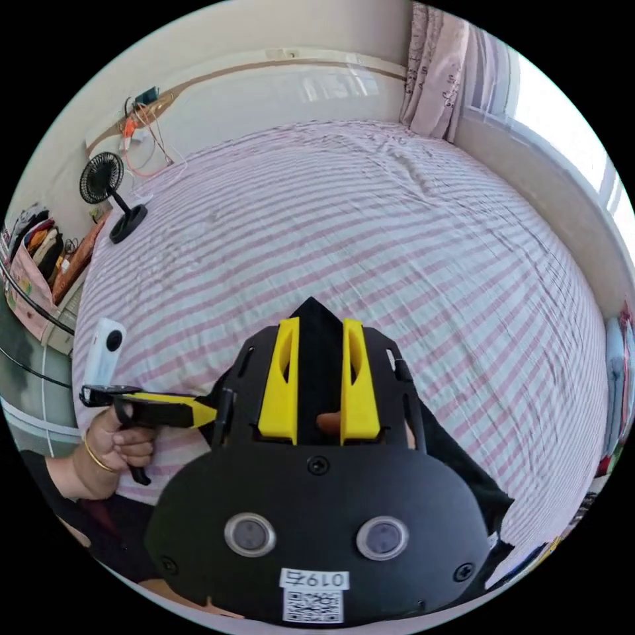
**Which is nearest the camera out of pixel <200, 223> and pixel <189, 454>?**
pixel <189, 454>

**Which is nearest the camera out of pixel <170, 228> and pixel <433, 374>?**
pixel <433, 374>

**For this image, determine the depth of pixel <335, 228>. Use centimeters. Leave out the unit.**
28

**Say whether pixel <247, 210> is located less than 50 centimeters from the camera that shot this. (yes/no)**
Yes.

